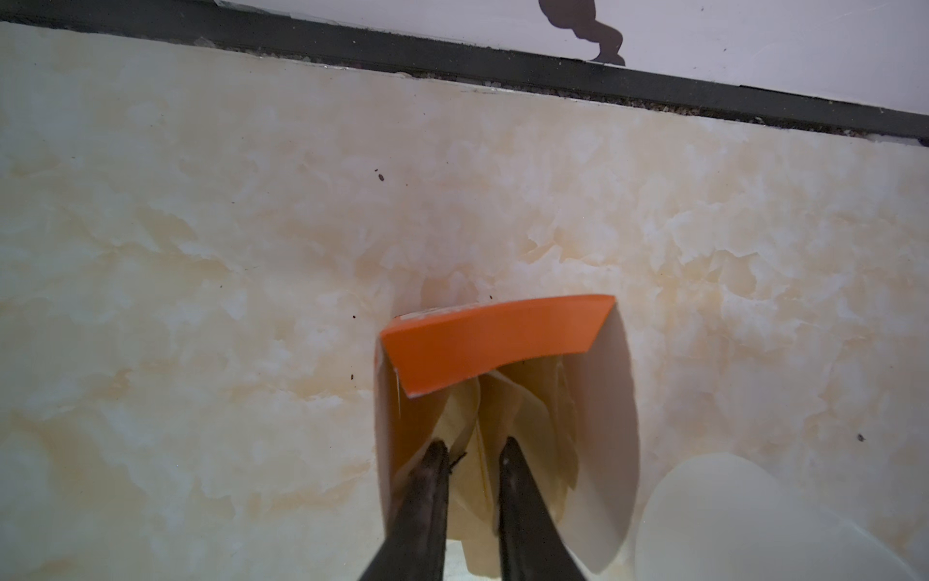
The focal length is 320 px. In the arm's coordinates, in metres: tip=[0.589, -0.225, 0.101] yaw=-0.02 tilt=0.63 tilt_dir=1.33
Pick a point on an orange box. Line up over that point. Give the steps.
Orange box: at (582, 317)
Where the gripper would land: (443, 402)
Gap right in the picture: about 0.023 m
Gap up in the picture: about 0.038 m
Picture right, in the arm's axes = (cos(yaw), sin(yaw)) = (cos(-0.02), sin(-0.02)) = (1.000, -0.020)
Picture up, in the arm's axes = (-sin(yaw), cos(yaw)) = (0.020, 1.000)
Move = gap right * picture right + gap up * picture up = 0.023 * (1.000, -0.020) + 0.038 * (0.020, 1.000) = (0.024, 0.038) m
Target = tip + move = (0.589, -0.225) + (0.024, 0.038) = (0.613, -0.187) m
Distance to move = sqrt(0.024^2 + 0.038^2) = 0.045 m
Lined up before the move (within 0.02 m)? 0.045 >= 0.02, so no
